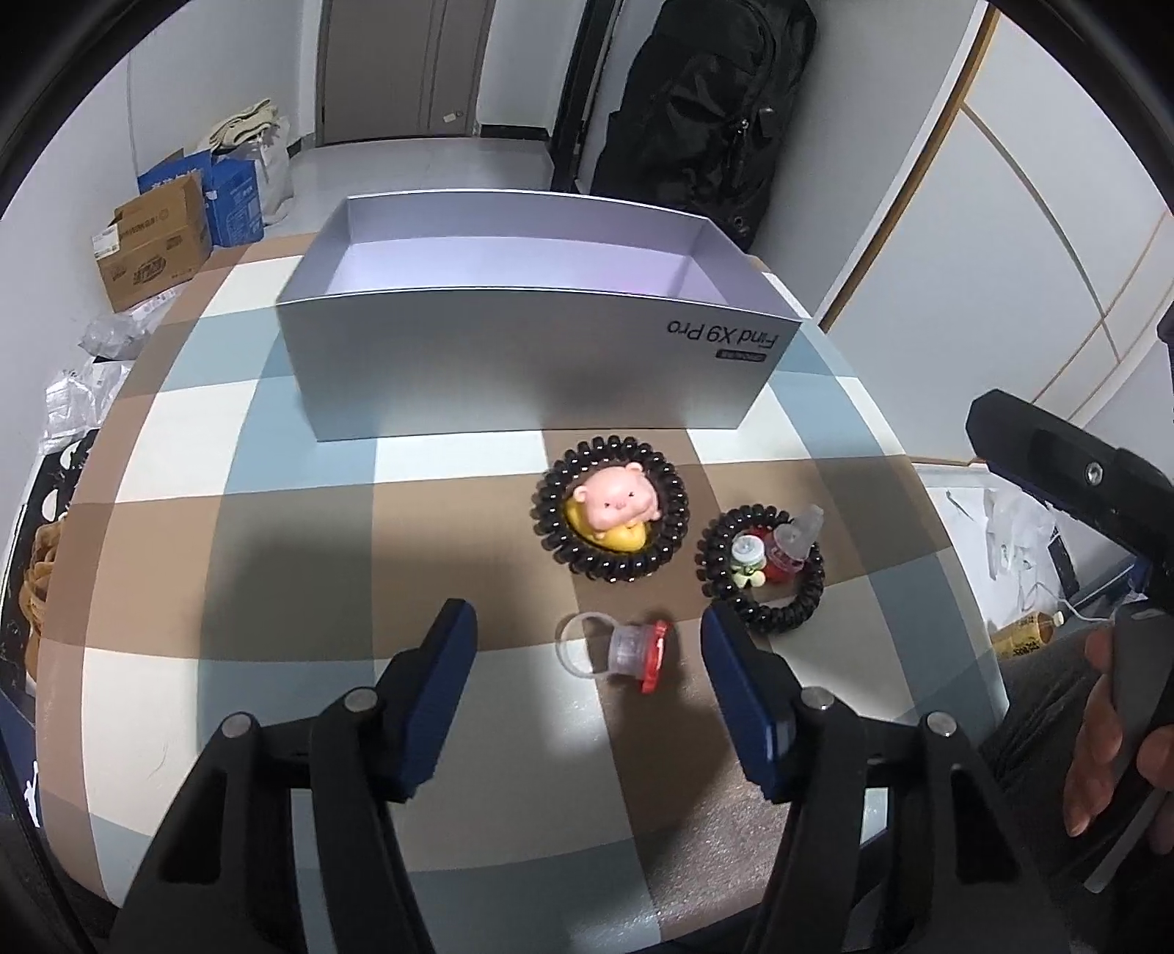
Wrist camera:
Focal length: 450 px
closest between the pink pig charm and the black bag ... The pink pig charm.
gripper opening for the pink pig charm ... 2.4 centimeters.
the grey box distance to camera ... 11.9 centimeters.
